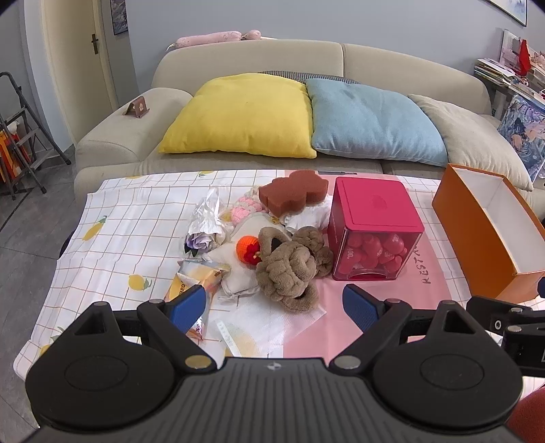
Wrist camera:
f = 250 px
the brown sponge near <286, 194> span (inches) ... 5.0
estimated depth of the orange-rimmed white box near <489, 226> (inches) ... 12.5
